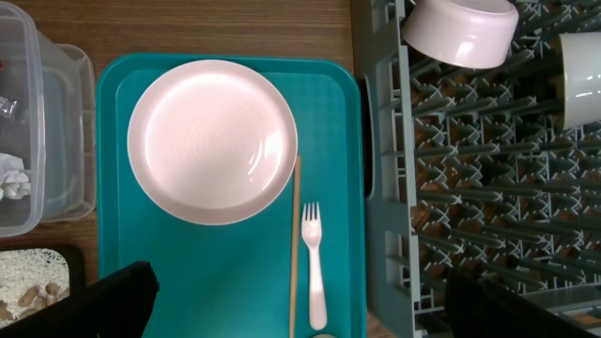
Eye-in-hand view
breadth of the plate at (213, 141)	18.6 cm
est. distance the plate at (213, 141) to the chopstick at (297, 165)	10.3 cm
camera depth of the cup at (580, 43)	33.4 cm
